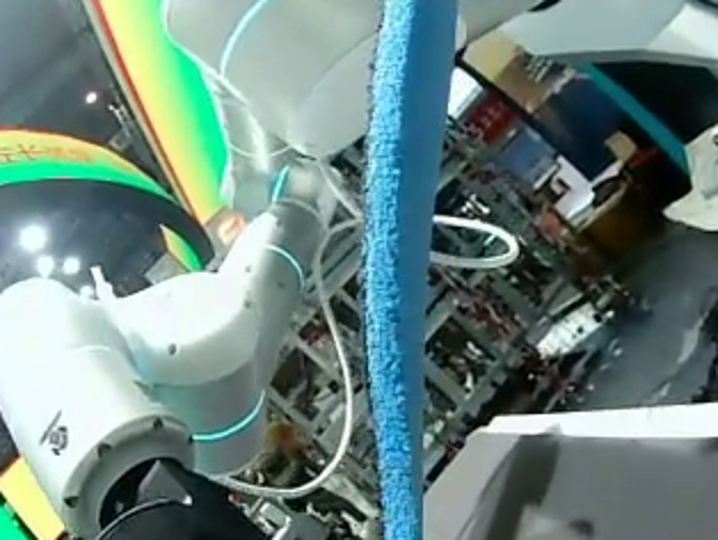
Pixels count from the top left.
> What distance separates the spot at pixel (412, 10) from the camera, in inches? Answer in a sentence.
Its depth is about 2.5 inches.
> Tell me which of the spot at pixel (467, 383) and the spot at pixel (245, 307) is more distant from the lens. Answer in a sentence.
I'd go with the spot at pixel (467, 383).
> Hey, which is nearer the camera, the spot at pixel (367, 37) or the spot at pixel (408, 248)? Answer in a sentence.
The spot at pixel (408, 248) is nearer the lens.
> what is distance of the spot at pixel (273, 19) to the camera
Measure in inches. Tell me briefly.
Approximately 10.8 inches.
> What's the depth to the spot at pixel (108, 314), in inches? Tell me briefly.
About 12.2 inches.
